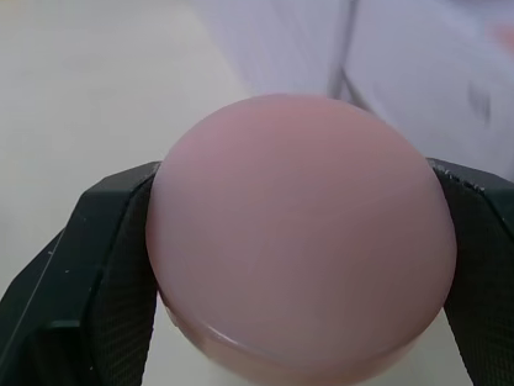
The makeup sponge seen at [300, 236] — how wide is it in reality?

~0.05 meters

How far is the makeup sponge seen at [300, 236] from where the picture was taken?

~0.08 meters

